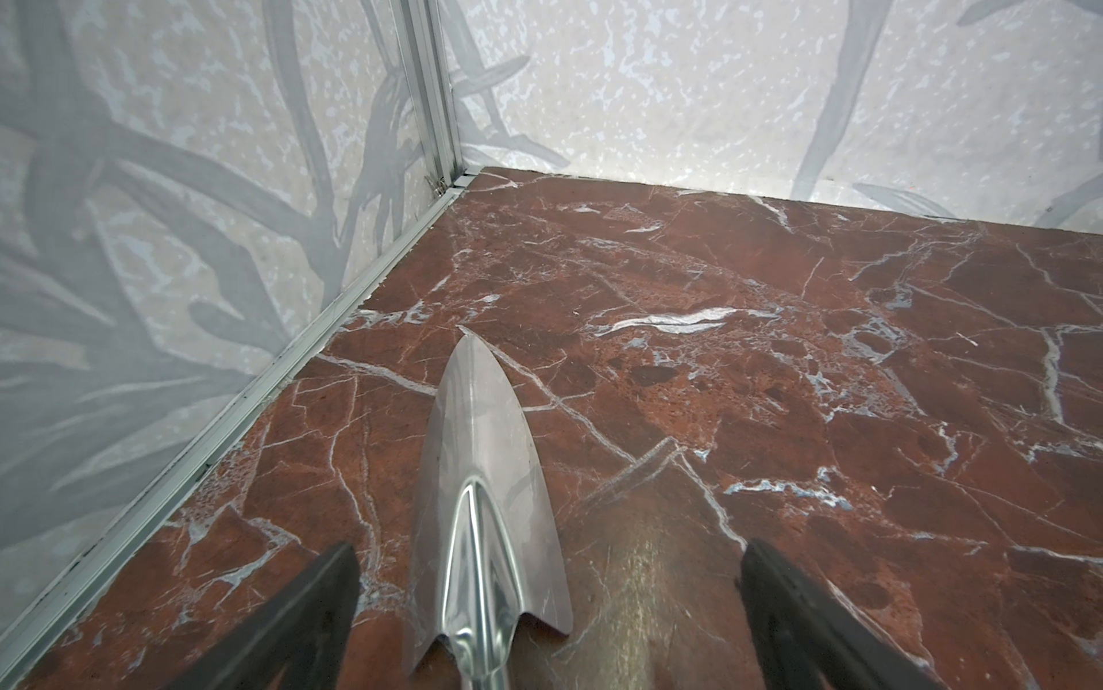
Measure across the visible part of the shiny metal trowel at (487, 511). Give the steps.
Physical size ≈ 6.3 cm
Edges: (414, 506), (553, 516)
Size in the image = √((553 - 414)² + (516 - 506)²) = 139 px
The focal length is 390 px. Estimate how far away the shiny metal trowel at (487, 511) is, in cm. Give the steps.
Distance from the camera = focal length × physical size / size in the image = 390 × 6.3 / 139 = 17.7 cm
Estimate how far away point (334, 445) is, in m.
0.203
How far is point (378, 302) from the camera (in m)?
0.280
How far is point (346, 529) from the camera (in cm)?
17.5
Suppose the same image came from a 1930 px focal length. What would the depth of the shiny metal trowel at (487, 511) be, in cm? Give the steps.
Distance from the camera = focal length × physical size / size in the image = 1930 × 6.3 / 139 = 87.5 cm
